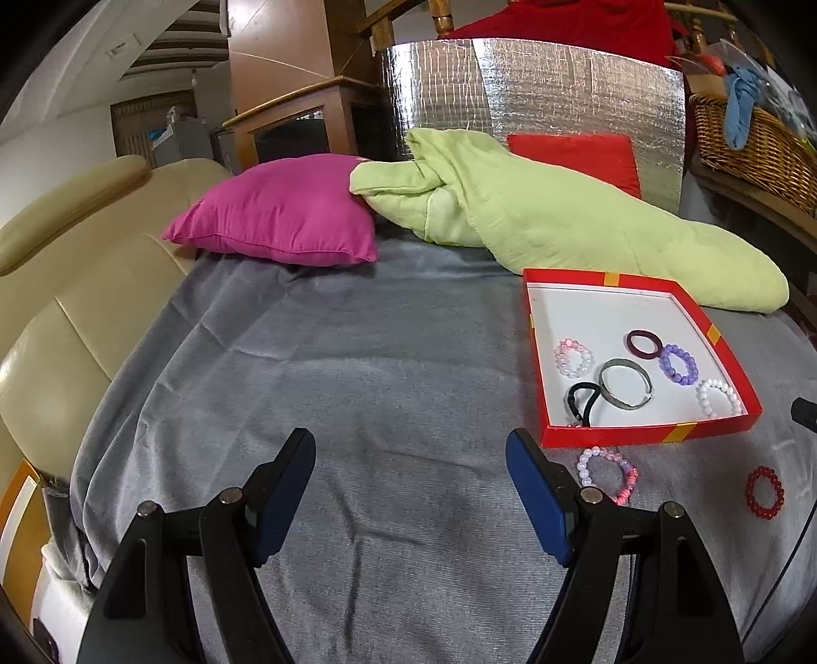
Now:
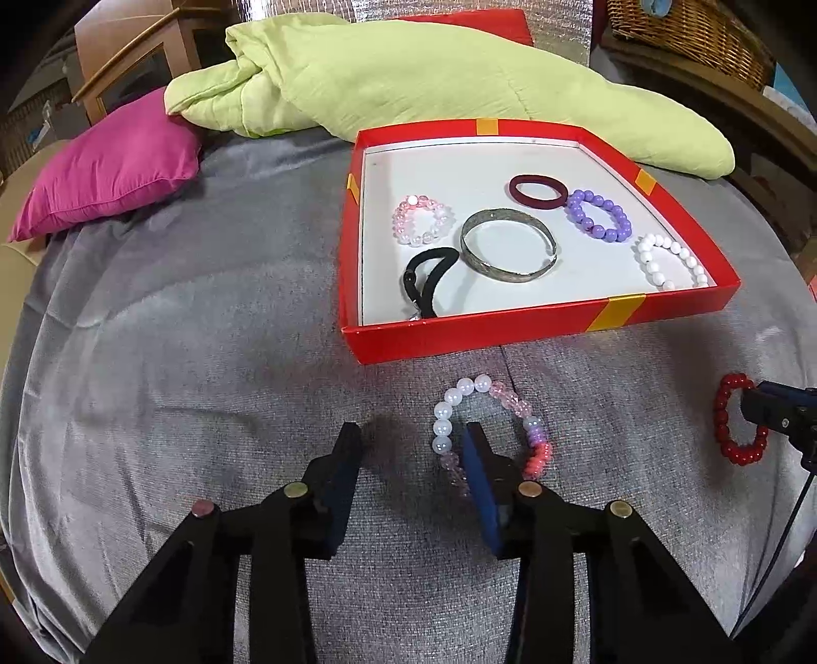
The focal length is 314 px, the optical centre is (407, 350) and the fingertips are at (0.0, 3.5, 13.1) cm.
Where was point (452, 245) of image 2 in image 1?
[594, 381]
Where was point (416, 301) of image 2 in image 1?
[579, 416]
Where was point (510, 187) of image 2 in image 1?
[627, 339]
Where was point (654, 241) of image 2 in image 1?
[711, 384]
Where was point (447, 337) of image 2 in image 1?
[595, 439]
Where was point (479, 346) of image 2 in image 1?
[606, 445]
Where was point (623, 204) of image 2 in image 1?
[696, 354]
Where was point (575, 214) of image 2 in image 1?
[665, 364]
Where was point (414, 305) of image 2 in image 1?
[576, 418]
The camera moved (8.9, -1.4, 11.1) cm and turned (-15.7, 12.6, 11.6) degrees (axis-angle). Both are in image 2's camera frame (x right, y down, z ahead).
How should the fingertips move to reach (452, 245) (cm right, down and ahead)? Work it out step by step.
Same point in image 1: (594, 381)
Lens distortion: too large to triangulate
Depth ≈ 19.1 cm
Right of the camera ≈ 2.9 cm
Down from the camera ≈ -6.7 cm
Offset = (right, down, depth) - fingertips = (2.9, -6.7, 19.1) - (0.0, 3.5, 13.1) = (2.9, -10.2, 6.0) cm
Between the fingers? no
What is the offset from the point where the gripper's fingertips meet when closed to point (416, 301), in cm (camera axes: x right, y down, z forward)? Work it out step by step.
Same point in image 1: (579, 416)
Lens distortion: too large to triangulate
Depth ≈ 15.6 cm
Right of the camera = (x - centre x) × depth / focal length = (416 - 407) × 15.6 / 314 = 0.4 cm
Down from the camera = (y - centre y) × depth / focal length = (301 - 350) × 15.6 / 314 = -2.4 cm
Offset = (right, down, depth) - fingertips = (0.4, -2.4, 15.6) - (0.0, 3.5, 13.1) = (0.4, -5.9, 2.5) cm
Between the fingers? no
